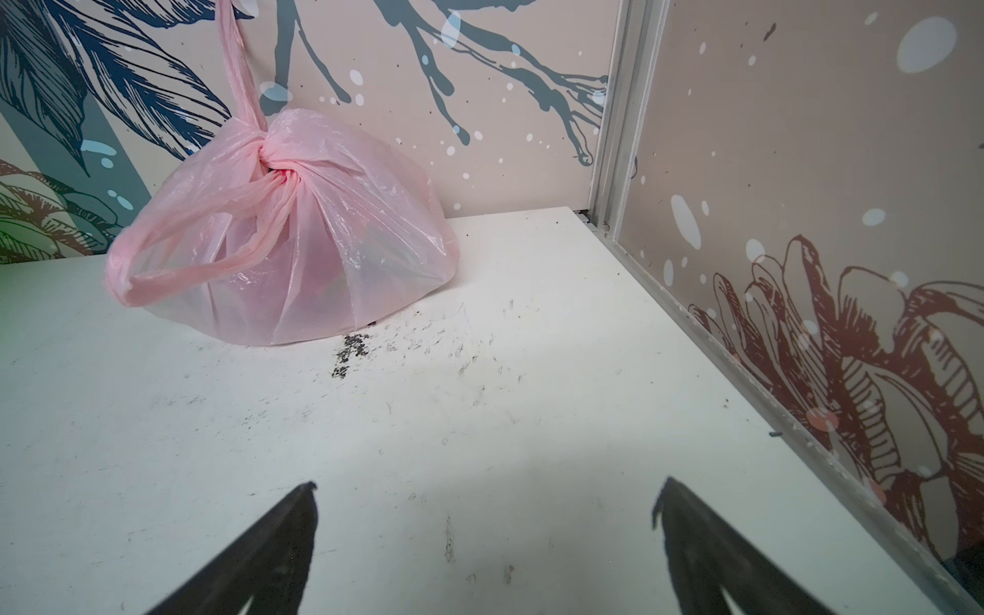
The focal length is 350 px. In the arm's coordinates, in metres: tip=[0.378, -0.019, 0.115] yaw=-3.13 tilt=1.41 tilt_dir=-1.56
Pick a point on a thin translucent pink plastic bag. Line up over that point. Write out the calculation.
Thin translucent pink plastic bag: at (346, 255)
Where the gripper would land: below the image
Error right in the image: about -0.112 m
Error up in the image: about 0.197 m
Image right, in the arm's axes = (cos(yaw), sin(yaw)) = (cos(-3.13), sin(-3.13)) = (-1.000, -0.012)
Image up, in the arm's axes = (-sin(yaw), cos(yaw)) = (0.012, -1.000)
Move = error right * image right + error up * image up = -0.112 * (-1.000, -0.012) + 0.197 * (0.012, -1.000) = (0.114, -0.196) m
Target = tip + move = (0.378, -0.019) + (0.114, -0.196) = (0.492, -0.215) m
Length of the move = sqrt(0.114^2 + (-0.196)^2) = 0.227 m
Lined up before moving (within 0.02 m)? 0.227 >= 0.02, so no
